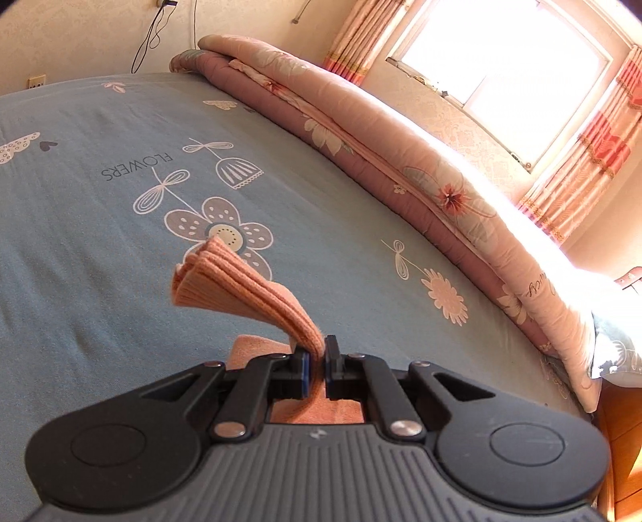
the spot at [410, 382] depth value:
4 inches
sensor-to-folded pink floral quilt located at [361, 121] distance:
28 inches
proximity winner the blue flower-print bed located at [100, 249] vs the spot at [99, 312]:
the spot at [99, 312]
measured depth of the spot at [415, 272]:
24 inches
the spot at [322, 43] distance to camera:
75 inches
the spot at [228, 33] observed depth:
53 inches
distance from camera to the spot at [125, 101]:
21 inches
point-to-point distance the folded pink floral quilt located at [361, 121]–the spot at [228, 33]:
55 inches
